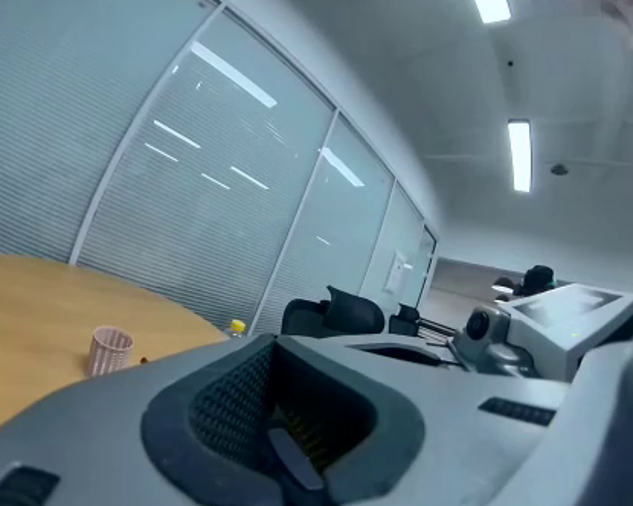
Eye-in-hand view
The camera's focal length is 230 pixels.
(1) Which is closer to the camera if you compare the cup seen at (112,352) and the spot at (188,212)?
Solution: The cup seen at (112,352)
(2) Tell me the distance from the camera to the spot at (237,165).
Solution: 118.1 cm
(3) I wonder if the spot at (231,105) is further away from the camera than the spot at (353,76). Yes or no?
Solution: No
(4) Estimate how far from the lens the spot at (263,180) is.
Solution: 132.5 cm
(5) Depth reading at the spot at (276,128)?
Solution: 130.6 cm
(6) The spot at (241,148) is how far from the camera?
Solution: 117.6 cm
